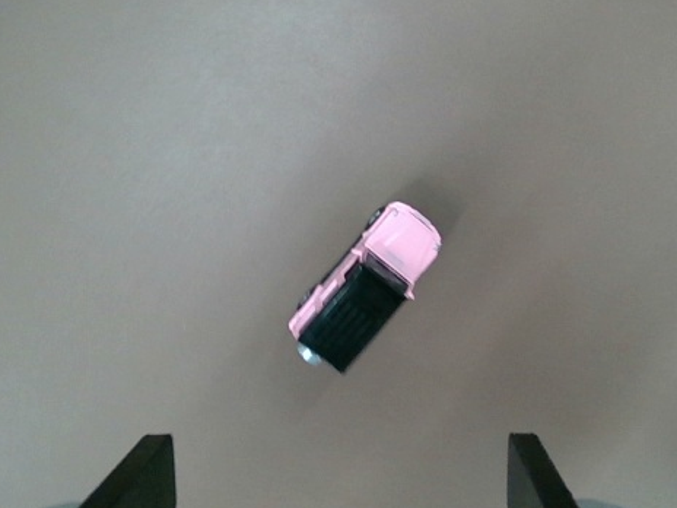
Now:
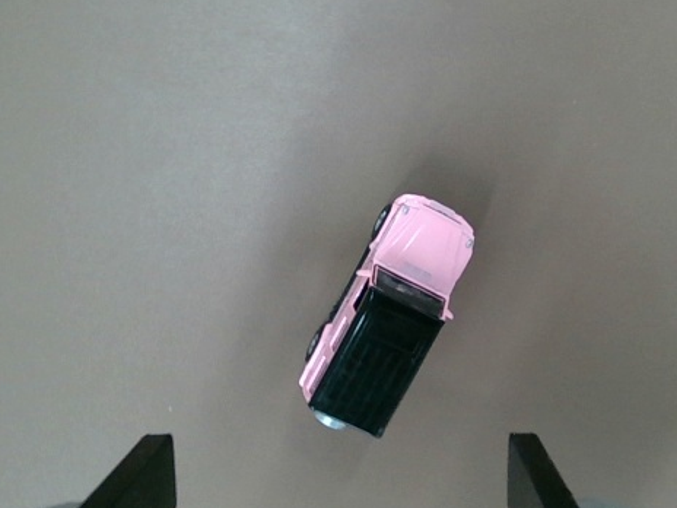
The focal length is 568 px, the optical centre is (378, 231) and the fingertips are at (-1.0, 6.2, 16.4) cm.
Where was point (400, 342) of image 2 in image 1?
[373, 307]
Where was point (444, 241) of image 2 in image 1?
[418, 242]
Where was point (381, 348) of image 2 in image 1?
[358, 308]
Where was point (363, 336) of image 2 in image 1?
[348, 297]
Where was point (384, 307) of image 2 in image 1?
[368, 279]
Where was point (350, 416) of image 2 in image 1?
[326, 354]
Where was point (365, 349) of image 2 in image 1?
[347, 307]
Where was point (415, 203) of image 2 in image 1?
[402, 210]
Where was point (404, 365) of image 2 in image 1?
[373, 324]
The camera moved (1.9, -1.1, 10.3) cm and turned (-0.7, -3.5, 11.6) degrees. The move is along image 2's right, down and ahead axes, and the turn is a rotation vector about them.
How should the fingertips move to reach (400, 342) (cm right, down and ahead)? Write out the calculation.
Match in image 1: (373, 307)
Lens distortion: small
Without the rotation = (373, 307) rotated by (0.7, 3.5, -11.6) degrees = (422, 296)
Parallax in y = 296 - 342 = -46 px
Pixels from centre = 296 - 231 = 65 px
Depth = (focal length * move down - pixels from centre * move ahead) / parallax = (568 * (-1.1) - 65 * 10.3) / (-46) = (-624.8 - 669.5) / (-46) = -1294.3 / (-46) = 28.1 cm
Right of the camera = (x - centre x) * depth / focal length = (400 - 378) * 28.1 / 568 = 1.1 cm
Down from the camera = (y - centre y) * depth / focal length = (342 - 231) * 28.1 / 568 = 5.5 cm
Offset = (right, down, depth) - fingertips = (1.1, 5.5, 28.1) - (-1.0, 6.2, 16.4) = (2.1, -0.7, 11.7) cm
If I closed now, would that point be between the fingertips? no
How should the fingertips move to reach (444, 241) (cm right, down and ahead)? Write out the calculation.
Match in image 1: (418, 242)
Lens distortion: small
Without the rotation = (418, 242) rotated by (0.7, 3.5, -11.6) degrees = (454, 223)
Parallax in y = 223 - 241 = -18 px
Pixels from centre = 223 - 231 = -8 px
Depth = (focal length * move down - pixels from centre * move ahead) / parallax = (568 * (-1.1) - (-8) * 10.3) / (-18) = (-624.8 - (-82.4)) / (-18) = -542.4 / (-18) = 30.1 cm
Right of the camera = (x - centre x) * depth / focal length = (444 - 378) * 30.1 / 568 = 3.5 cm
Down from the camera = (y - centre y) * depth / focal length = (241 - 231) * 30.1 / 568 = 0.5 cm
Offset = (right, down, depth) - fingertips = (3.5, 0.5, 30.1) - (-1.0, 6.2, 16.4) = (4.5, -5.7, 13.7) cm
If I closed now, would that point be between the fingertips? no
